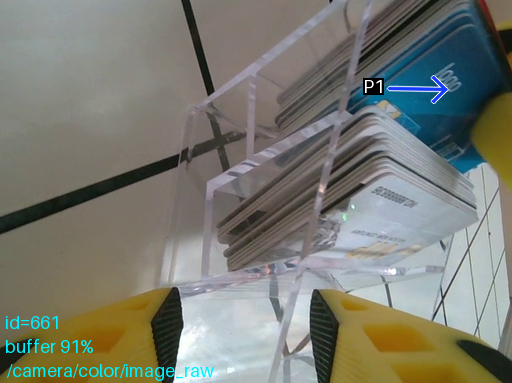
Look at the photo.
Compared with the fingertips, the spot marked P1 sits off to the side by 49 mm right.
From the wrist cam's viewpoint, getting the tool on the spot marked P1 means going up.
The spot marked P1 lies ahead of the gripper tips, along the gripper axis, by 15 mm.
